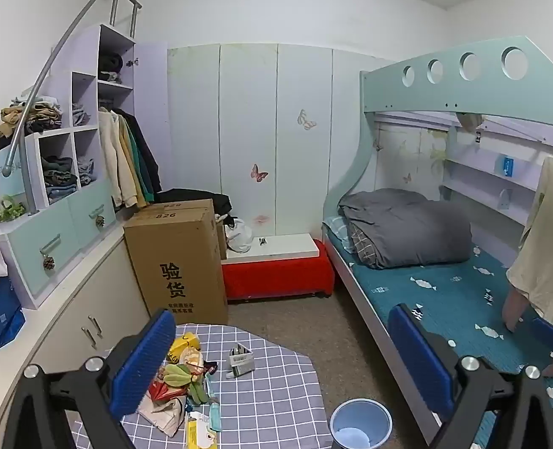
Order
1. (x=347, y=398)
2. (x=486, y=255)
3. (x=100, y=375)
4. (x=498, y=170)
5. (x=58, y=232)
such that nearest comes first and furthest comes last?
(x=100, y=375), (x=58, y=232), (x=347, y=398), (x=498, y=170), (x=486, y=255)

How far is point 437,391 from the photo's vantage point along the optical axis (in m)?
0.060

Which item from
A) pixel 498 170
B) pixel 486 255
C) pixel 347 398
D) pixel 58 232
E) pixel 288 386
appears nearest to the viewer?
pixel 288 386

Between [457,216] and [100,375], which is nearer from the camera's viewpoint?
[100,375]

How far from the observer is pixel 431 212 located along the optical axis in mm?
1475

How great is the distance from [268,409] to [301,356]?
0.178 metres

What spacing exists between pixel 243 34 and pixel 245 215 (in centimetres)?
137.5

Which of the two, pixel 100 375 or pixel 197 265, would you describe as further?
pixel 197 265

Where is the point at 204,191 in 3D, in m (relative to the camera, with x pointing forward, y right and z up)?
(1.802, -0.515, 0.238)

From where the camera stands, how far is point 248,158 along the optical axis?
5.933 feet

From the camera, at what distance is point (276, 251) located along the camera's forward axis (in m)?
1.782

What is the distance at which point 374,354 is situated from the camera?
1.331 meters

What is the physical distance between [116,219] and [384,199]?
1.781 meters

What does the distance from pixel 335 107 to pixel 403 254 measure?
1134mm

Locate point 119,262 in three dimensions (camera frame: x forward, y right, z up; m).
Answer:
(1.119, -0.784, -0.184)

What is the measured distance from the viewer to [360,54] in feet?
5.182

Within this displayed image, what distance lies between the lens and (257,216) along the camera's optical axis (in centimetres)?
197.2

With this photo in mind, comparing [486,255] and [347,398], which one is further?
[486,255]

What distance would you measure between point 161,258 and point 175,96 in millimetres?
1135

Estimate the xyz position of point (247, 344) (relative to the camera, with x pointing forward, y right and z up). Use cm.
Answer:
(63.7, -7.7, -31.7)

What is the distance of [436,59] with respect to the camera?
32.27 inches

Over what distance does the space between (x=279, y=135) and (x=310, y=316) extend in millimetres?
1282

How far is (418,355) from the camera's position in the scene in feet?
0.252
